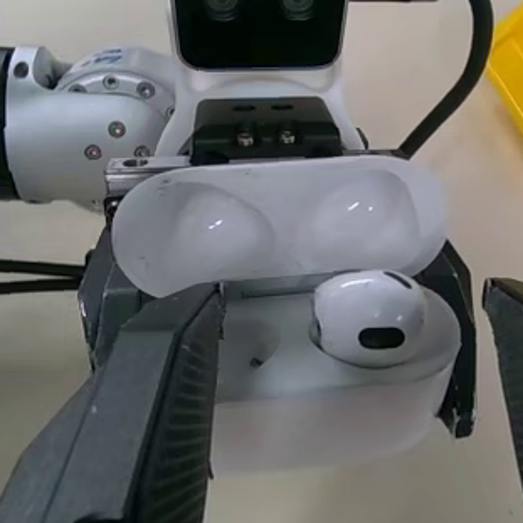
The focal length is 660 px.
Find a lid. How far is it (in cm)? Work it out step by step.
Location: (285, 219)
Endpoints: (113, 237), (441, 209)
Apparent span = √((441 − 113)² + (237 − 209)²) = 329 px
Real span ≈ 5.4 cm
Distance = focal length × real span / apparent span = 660 × 5.4 / 329 = 10.8 cm
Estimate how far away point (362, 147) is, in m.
0.19
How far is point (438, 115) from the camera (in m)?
0.22
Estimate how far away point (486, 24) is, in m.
0.18
